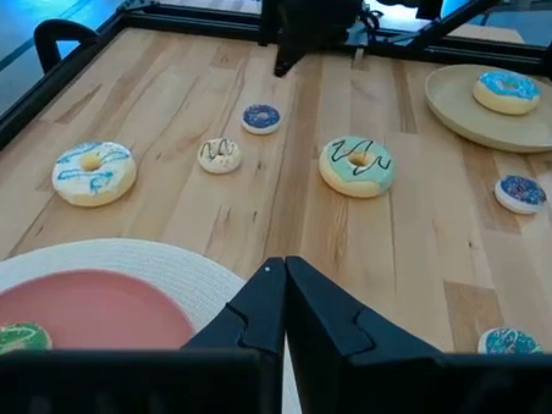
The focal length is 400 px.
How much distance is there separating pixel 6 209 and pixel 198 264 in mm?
208

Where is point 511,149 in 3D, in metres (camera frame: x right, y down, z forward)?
(0.286, -0.070, 0.500)

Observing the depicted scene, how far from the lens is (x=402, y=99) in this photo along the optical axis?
586 millimetres

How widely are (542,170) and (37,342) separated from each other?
55.9 cm

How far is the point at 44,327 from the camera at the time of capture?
283mm

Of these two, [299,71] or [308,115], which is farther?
[299,71]

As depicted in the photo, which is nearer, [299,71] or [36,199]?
[36,199]

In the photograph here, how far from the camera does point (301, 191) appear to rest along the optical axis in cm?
43.4

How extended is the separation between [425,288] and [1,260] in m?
0.379

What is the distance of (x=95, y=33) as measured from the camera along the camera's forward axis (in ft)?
2.031

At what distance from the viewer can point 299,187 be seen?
0.438 metres

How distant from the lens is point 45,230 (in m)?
0.365

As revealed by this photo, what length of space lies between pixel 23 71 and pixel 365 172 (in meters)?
2.759

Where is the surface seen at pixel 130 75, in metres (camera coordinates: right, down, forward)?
(-0.220, -0.199, 0.582)

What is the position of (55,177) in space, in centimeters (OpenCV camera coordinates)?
(-22.1, -2.9, 38.1)

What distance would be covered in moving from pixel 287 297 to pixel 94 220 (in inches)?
13.66

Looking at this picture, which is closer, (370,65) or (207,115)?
(207,115)

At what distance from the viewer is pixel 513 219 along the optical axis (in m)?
0.431

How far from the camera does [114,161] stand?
0.399 m

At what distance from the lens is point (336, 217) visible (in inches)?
16.17

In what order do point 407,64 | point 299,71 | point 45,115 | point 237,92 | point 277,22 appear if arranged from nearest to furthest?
point 277,22 → point 45,115 → point 237,92 → point 299,71 → point 407,64

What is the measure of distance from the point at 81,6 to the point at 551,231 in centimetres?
379.1

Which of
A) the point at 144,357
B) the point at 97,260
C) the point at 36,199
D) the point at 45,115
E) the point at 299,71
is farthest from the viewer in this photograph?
the point at 299,71
